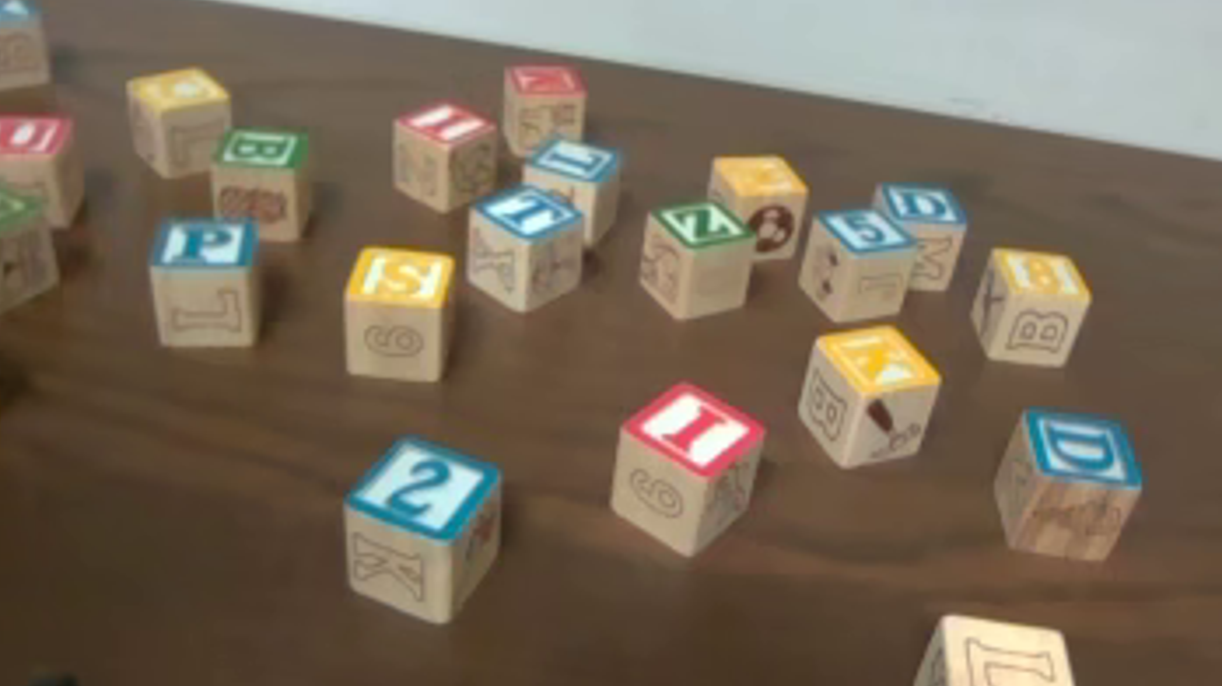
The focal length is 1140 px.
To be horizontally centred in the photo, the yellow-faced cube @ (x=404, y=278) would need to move right.
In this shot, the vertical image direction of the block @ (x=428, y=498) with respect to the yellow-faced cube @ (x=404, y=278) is down.
